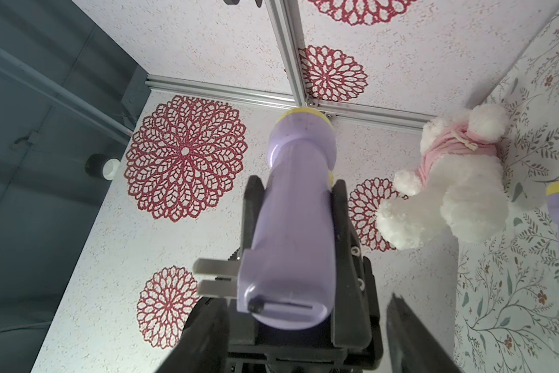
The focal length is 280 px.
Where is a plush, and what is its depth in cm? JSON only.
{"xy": [453, 191], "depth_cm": 36.4}
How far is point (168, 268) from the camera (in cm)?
72.1
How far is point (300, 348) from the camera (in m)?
0.147
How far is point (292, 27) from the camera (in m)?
0.551
